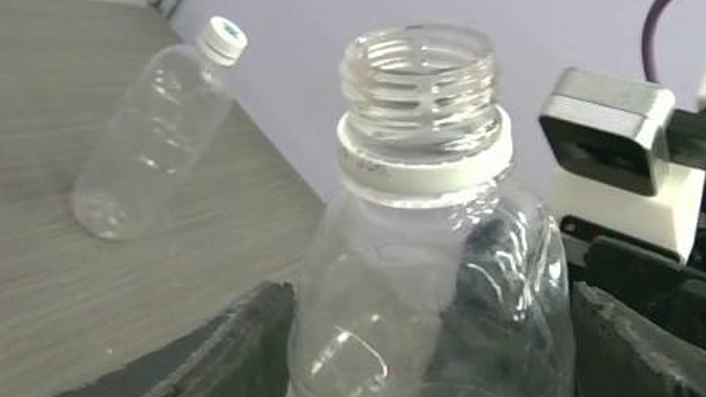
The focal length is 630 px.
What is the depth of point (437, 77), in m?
0.119
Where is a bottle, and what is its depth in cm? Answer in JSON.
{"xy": [168, 114], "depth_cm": 46.8}
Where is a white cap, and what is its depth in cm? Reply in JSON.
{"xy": [223, 39], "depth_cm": 44.5}
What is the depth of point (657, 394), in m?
0.089
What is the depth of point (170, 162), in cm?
49.4
